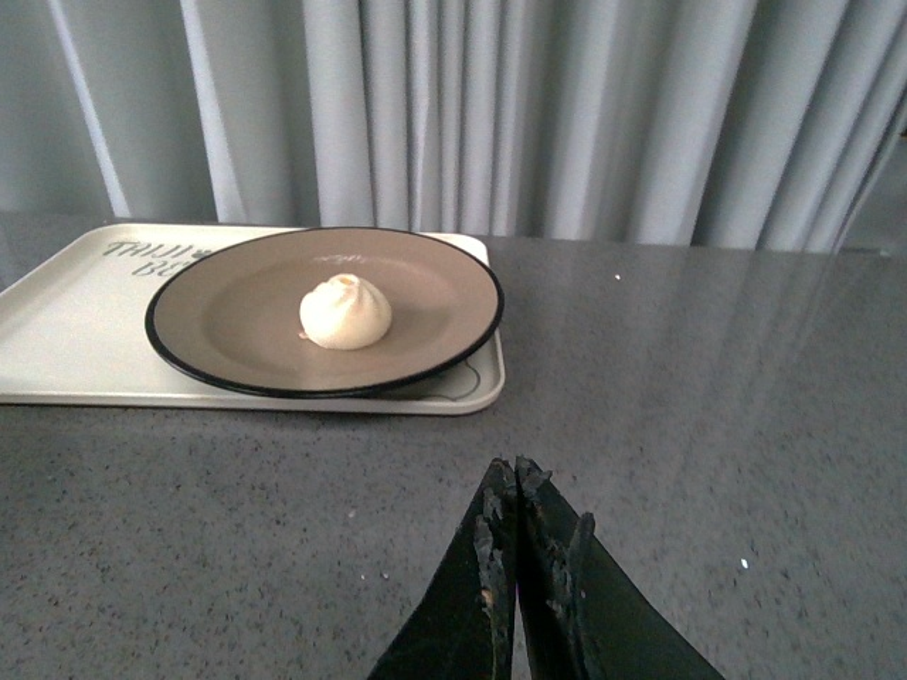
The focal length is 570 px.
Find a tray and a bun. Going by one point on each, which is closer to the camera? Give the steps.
Tray: pixel (70, 326), depth ≈ 43.0 cm
Bun: pixel (343, 312), depth ≈ 35.3 cm
Comparison: 35.3 < 43.0
Closer to the camera: bun
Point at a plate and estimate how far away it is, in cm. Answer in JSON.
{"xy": [226, 318], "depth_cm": 38.0}
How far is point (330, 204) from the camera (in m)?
0.598
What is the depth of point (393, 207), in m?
0.594
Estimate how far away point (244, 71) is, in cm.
52.8
